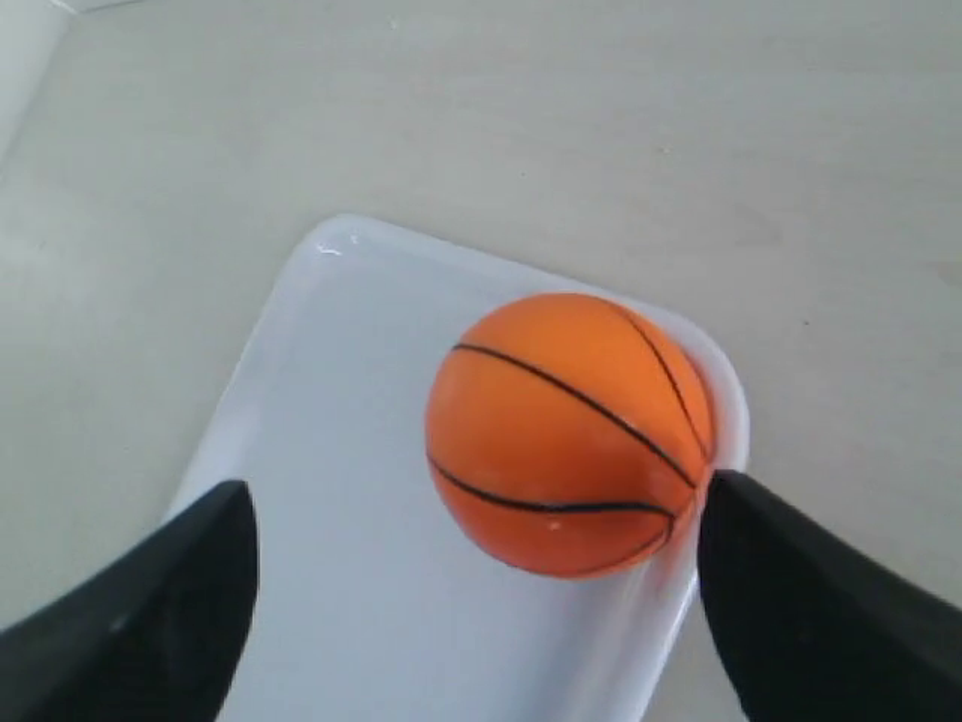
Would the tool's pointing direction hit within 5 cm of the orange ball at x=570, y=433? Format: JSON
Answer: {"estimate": true}
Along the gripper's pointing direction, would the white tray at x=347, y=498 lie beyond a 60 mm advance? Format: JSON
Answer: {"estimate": true}
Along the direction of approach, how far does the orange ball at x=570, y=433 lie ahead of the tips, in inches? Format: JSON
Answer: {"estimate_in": 0.6}
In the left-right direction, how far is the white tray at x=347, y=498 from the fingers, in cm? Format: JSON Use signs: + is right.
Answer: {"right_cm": -4.0}
